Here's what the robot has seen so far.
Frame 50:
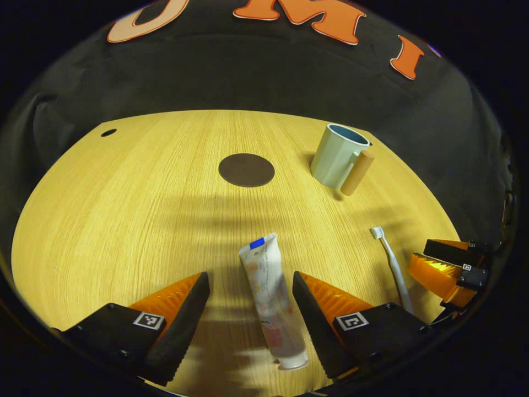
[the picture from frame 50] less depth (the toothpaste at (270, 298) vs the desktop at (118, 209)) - the toothpaste
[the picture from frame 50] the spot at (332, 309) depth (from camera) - 8.3cm
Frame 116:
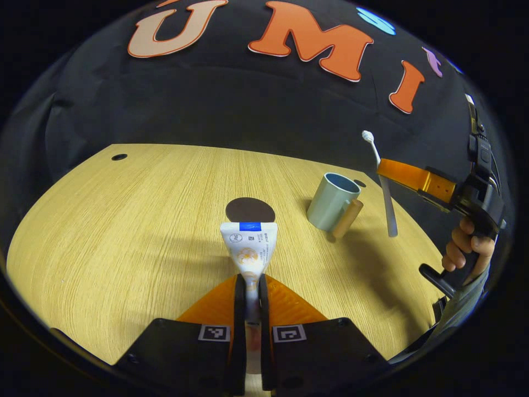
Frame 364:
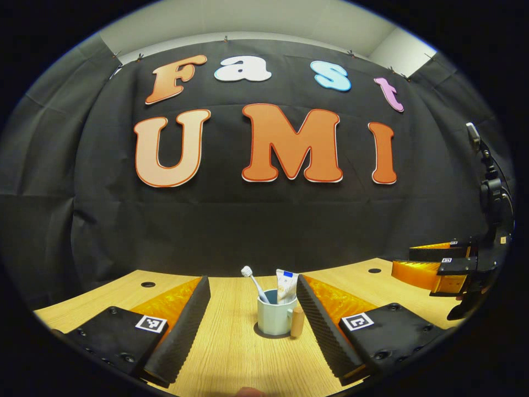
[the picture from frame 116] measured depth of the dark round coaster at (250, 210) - 35.5cm
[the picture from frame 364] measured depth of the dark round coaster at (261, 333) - 27.4cm
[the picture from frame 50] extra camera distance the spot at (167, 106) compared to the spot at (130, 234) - 27.6cm
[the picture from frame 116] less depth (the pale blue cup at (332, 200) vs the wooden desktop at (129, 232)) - the wooden desktop
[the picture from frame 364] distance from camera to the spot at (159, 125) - 57.5cm
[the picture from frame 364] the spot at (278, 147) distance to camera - 61.5cm
